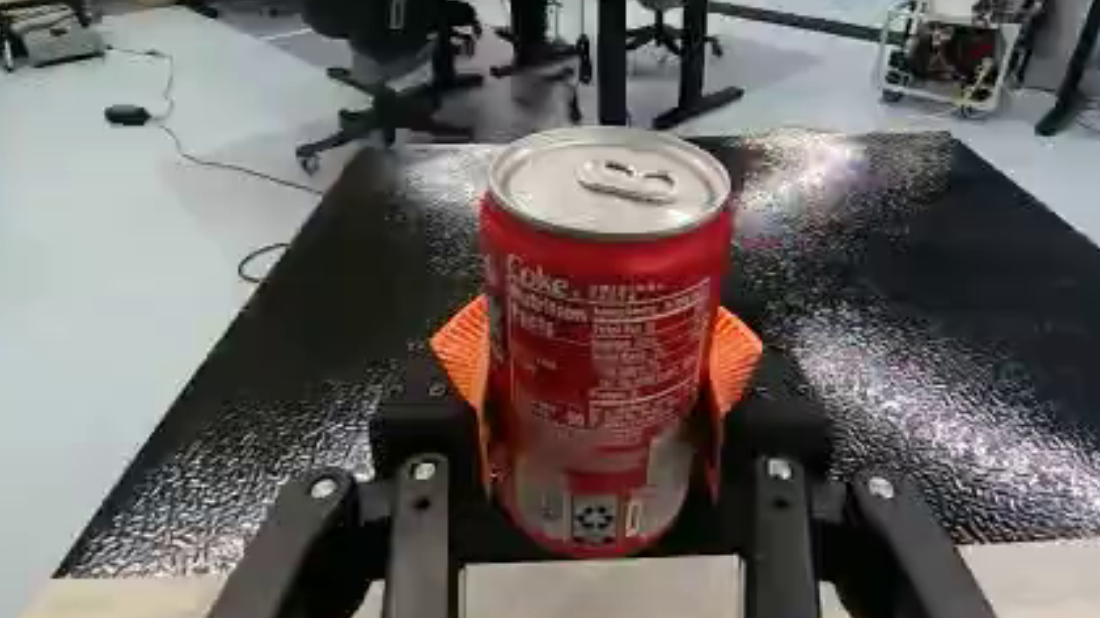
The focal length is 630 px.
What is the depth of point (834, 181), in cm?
43.0
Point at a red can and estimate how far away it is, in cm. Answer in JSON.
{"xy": [606, 218], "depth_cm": 12.8}
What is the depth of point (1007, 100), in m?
2.915
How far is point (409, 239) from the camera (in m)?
0.375
